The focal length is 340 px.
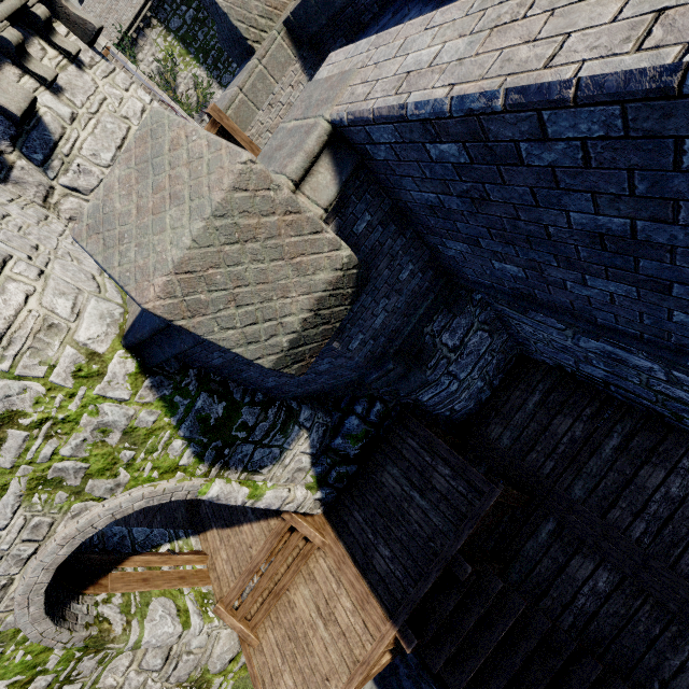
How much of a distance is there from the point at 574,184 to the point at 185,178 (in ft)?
8.57

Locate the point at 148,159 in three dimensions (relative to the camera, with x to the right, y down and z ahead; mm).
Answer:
(-1598, -1502, 2803)

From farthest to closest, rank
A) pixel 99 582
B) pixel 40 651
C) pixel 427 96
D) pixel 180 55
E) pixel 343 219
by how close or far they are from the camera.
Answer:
pixel 180 55, pixel 99 582, pixel 40 651, pixel 343 219, pixel 427 96

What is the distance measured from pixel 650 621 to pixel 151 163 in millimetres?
8826

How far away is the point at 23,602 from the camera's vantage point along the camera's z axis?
472 centimetres

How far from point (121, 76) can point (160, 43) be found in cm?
2996

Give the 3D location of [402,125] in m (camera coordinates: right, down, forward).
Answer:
(0.42, -1.59, 2.51)

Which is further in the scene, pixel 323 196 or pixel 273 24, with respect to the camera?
pixel 273 24

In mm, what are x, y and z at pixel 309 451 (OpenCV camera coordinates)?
(-689, 2110, 6785)

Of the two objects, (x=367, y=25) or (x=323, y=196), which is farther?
(x=367, y=25)

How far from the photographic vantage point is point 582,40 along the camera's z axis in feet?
5.19

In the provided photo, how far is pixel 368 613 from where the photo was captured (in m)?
5.90

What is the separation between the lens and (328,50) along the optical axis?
22.3 ft

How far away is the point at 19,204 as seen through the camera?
5.93 meters

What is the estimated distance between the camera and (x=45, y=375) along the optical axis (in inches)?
152

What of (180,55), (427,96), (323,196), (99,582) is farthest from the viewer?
(180,55)

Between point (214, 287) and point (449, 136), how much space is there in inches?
78.1

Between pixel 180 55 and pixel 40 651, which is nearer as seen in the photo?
pixel 40 651

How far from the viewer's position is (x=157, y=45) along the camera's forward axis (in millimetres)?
28656

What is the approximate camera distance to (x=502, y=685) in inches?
202

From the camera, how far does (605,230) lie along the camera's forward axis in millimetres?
2158

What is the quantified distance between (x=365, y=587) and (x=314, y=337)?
201 inches

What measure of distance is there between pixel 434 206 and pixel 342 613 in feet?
22.6
